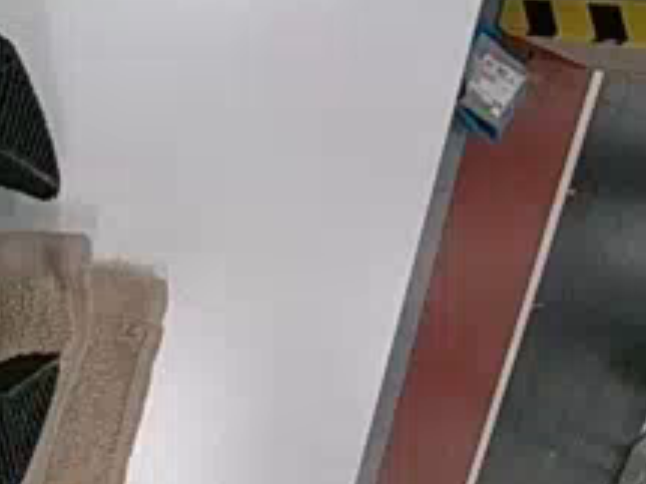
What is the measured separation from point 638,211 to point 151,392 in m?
3.932

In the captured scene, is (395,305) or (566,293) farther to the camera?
(566,293)

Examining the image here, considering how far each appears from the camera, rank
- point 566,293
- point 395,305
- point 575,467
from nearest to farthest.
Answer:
point 395,305
point 566,293
point 575,467

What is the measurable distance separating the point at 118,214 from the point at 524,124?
90.42 inches

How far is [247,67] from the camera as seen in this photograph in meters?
0.267

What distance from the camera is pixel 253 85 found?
0.272m

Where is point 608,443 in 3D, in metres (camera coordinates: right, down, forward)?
(2.203, 1.567, 5.089)

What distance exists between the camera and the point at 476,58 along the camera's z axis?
180.6cm

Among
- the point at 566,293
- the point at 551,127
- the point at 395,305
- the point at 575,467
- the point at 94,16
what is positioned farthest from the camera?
the point at 575,467

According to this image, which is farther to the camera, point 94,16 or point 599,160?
point 599,160

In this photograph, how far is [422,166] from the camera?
365mm

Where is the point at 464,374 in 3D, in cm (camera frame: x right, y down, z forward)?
(56.5, 53.8, 264.8)

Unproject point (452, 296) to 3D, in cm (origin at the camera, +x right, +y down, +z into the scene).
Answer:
(45.4, 19.5, 234.2)

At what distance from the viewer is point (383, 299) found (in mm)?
378

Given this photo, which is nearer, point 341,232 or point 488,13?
point 341,232

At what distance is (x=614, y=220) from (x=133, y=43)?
3.637m

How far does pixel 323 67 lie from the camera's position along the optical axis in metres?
0.295

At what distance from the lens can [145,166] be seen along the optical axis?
24.7 cm

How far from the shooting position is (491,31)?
1885 millimetres

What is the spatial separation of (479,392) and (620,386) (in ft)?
8.049

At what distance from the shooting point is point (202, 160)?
0.264 meters

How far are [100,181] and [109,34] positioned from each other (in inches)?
2.03

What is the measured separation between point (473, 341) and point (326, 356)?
2358 mm
